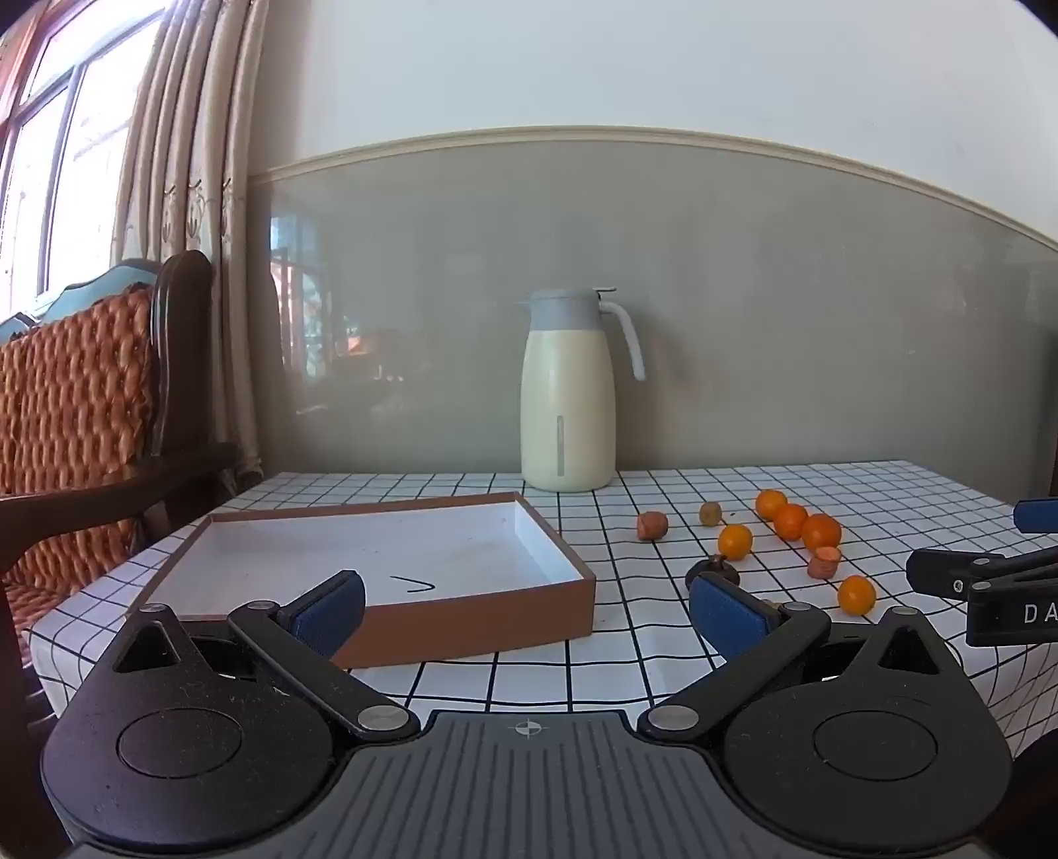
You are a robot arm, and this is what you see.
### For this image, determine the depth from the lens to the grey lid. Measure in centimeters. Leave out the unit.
62.1

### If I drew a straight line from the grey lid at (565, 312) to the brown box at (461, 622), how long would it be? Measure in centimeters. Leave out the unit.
44.2

